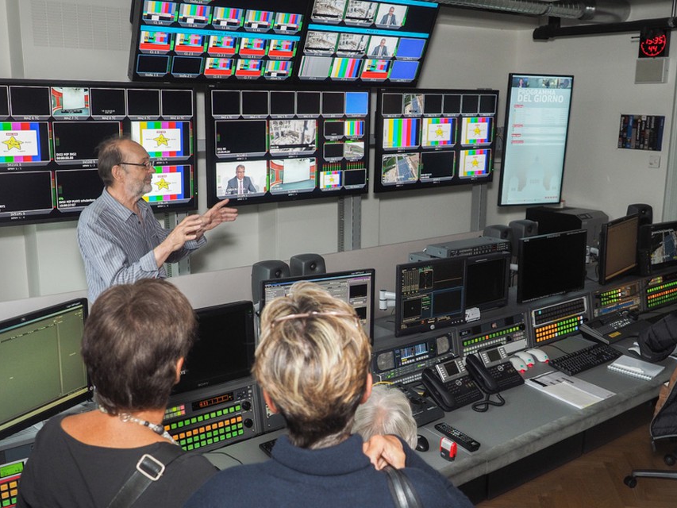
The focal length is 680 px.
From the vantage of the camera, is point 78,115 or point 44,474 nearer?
point 44,474

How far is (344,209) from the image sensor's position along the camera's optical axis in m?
5.28

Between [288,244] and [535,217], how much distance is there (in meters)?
2.14

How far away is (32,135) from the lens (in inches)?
147

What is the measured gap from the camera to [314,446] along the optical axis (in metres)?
1.13

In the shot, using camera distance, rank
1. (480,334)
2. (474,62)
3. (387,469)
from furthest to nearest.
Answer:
(474,62) → (480,334) → (387,469)

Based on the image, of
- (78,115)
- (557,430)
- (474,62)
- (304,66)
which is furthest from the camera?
(474,62)

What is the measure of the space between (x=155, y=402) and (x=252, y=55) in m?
3.38

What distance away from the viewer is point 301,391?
43.3 inches

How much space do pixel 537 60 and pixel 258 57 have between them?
3.08 meters

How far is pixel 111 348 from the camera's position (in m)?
1.32

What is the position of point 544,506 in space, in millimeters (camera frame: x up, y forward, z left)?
(-1135, 3050, -929)

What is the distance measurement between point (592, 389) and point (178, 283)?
1.73 m

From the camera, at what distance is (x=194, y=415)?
2.24 m

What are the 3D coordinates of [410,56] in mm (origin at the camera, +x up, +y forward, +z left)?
(1460, 5047, -535)

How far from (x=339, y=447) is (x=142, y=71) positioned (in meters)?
3.46

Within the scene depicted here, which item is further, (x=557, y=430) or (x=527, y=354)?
(x=527, y=354)

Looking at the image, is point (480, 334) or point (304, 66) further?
point (304, 66)

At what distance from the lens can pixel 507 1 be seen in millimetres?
4875

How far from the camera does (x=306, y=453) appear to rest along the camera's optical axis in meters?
1.09

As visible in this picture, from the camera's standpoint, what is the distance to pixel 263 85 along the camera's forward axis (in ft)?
15.1

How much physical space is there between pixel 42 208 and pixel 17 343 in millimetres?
2175

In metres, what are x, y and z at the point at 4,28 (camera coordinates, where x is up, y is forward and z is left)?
(1.28, 3.96, 1.90)
